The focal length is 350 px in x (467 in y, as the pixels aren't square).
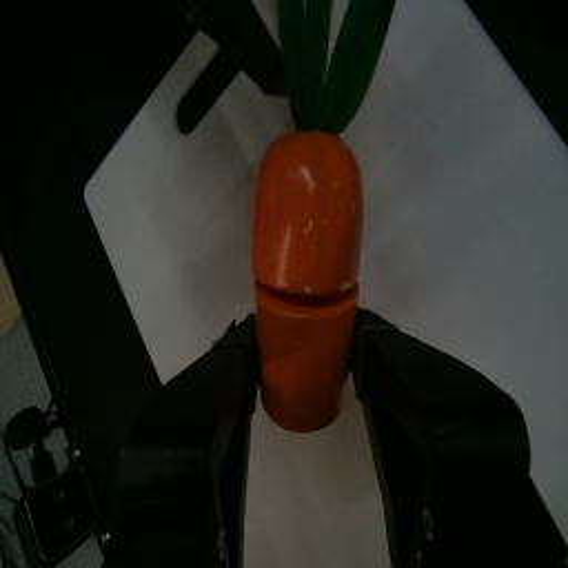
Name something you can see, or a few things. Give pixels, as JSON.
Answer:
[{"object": "carrot", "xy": [309, 258]}]

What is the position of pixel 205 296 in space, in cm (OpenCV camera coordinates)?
(-6.1, 0.8, 26.4)

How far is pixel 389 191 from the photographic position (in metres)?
0.217

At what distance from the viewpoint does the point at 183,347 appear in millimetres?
268

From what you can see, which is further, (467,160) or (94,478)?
(94,478)

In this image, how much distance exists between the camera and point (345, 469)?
0.222m

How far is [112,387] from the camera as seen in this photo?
0.961 ft

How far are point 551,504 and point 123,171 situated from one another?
0.342 metres

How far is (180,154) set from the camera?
27.8 centimetres

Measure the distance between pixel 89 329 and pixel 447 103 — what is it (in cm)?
30.7

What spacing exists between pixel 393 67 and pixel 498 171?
7.9 cm

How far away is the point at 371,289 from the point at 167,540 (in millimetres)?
175

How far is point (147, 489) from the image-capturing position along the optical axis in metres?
0.070

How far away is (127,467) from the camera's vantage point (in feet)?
0.230

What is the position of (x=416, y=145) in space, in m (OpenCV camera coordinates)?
(0.079, -0.063, 0.212)

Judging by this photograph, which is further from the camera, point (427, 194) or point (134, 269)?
point (134, 269)

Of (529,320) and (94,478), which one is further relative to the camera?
(94,478)

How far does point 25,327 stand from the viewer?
0.331 metres
